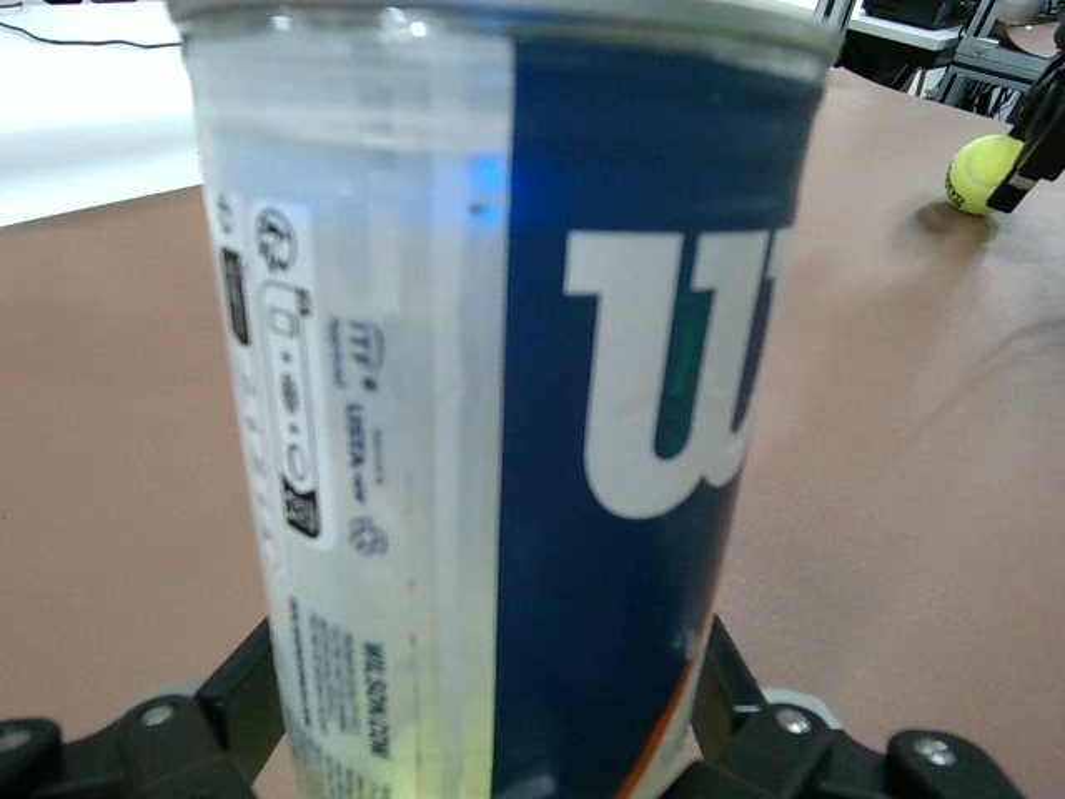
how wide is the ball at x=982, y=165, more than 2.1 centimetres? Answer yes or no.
Yes.
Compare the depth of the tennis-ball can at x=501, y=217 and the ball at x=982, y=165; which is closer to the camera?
The tennis-ball can.
